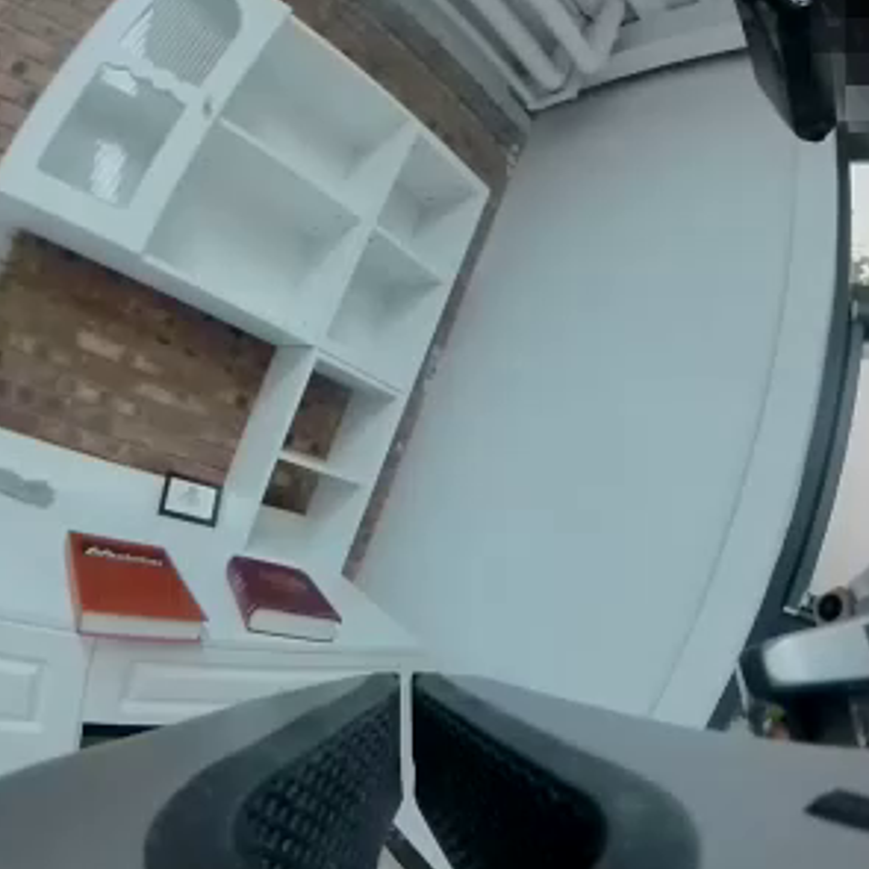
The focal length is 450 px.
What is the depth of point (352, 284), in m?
1.24
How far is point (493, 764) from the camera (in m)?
0.08
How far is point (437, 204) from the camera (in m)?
1.28
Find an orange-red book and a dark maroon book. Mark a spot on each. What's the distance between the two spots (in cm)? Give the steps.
Orange-red book: at (131, 584), depth ≈ 56.0 cm
Dark maroon book: at (287, 596), depth ≈ 73.6 cm
Offset across the image ≈ 19.3 cm
Depth offset = 73.6 − 56.0 = 17.6 cm
Straight-line distance = √(offset across the image² + depth offset²) = √(19.3² + 17.6²) = 26.1 cm
